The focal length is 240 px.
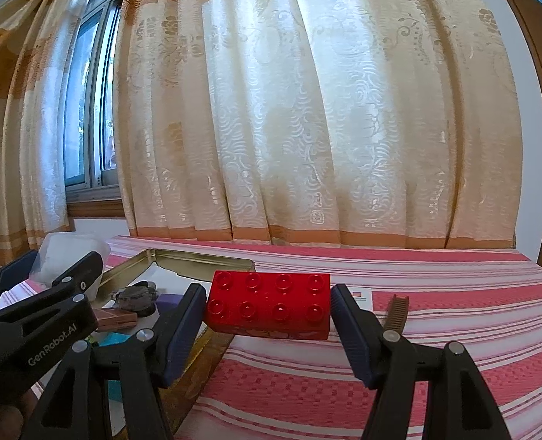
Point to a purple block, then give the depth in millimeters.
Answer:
[169,300], 239 millimeters

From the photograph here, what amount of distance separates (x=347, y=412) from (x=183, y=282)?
0.969 ft

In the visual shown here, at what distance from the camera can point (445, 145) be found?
38.5 cm

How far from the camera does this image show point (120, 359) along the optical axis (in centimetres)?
5.6

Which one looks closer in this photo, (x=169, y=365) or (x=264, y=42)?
(x=169, y=365)

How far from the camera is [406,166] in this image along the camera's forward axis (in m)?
0.433

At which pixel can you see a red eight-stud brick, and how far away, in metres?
(270, 306), 0.106 metres

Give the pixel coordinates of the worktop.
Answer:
(464, 324)

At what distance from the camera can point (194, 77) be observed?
0.452 meters

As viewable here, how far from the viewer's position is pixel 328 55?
401 millimetres

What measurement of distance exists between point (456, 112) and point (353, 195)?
31.4 cm

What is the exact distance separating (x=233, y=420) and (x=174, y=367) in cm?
12.7

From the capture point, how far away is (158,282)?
34.1 cm

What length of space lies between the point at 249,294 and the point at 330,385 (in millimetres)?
143

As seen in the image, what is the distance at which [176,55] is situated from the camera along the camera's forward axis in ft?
1.496

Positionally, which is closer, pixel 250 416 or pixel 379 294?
pixel 250 416

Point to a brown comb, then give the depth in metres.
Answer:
[396,313], 0.243 metres

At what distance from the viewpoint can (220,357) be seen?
20.9 cm

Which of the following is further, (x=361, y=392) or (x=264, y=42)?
(x=264, y=42)

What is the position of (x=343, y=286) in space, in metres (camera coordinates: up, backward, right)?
(-0.031, -0.106, 0.034)

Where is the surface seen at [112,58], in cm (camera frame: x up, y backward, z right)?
(73.2, -70.3, -70.2)
